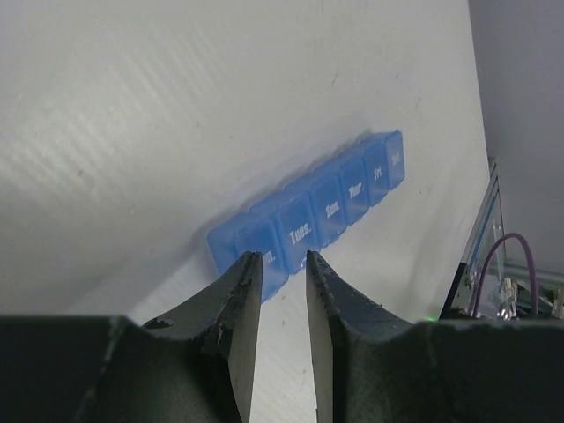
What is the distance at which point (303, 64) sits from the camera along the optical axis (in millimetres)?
200

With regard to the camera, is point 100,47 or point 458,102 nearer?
point 100,47

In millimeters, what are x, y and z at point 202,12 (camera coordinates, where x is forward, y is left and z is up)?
(149, 35, 88)

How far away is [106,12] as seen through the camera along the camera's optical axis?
122 mm

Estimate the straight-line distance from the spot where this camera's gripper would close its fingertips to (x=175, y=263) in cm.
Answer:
4.8

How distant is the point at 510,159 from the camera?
1.863 feet

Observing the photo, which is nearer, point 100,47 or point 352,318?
point 352,318

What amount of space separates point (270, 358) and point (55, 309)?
0.126 m

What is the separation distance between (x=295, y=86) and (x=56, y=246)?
0.471ft

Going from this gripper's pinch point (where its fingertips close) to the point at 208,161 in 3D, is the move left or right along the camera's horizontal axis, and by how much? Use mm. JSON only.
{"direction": "left", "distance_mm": 34}

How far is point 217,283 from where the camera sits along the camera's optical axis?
10.1 centimetres

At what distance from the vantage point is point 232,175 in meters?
0.171

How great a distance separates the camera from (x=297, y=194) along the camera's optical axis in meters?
0.185

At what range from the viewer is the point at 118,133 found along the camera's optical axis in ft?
0.426

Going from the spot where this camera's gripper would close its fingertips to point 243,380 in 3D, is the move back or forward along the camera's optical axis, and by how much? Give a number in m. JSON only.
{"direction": "back", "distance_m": 0.055}

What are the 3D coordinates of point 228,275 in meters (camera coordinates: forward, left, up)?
(0.108, 0.017, -0.019)

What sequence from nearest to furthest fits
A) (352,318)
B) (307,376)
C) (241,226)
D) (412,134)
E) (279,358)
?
(352,318) < (241,226) < (279,358) < (307,376) < (412,134)

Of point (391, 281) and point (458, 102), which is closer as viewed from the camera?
point (391, 281)

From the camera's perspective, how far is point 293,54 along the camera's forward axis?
0.193 m

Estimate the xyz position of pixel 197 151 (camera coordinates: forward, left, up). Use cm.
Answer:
(15.6, 3.8, 2.9)

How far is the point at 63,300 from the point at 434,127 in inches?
13.74

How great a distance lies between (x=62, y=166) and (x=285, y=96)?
0.389 ft

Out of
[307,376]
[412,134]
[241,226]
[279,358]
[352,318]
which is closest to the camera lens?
[352,318]

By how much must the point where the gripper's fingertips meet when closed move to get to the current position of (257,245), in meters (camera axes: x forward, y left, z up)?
(0.015, 0.012, 0.004)

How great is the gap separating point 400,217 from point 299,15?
0.197 metres

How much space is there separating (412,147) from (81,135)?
0.917 feet

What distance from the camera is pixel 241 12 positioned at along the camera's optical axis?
0.539 feet
